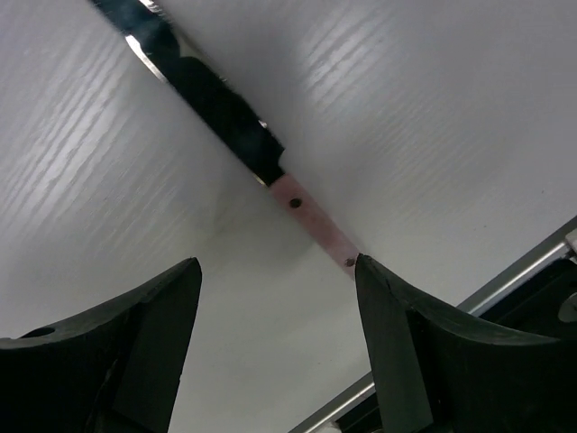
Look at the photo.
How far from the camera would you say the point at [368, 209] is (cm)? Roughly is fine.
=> 17
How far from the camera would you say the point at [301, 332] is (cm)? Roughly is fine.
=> 21
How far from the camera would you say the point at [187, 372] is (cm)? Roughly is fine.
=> 21
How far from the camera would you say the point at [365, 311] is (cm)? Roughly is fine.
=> 13
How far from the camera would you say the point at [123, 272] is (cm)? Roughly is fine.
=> 17
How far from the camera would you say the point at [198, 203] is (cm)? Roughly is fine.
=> 16
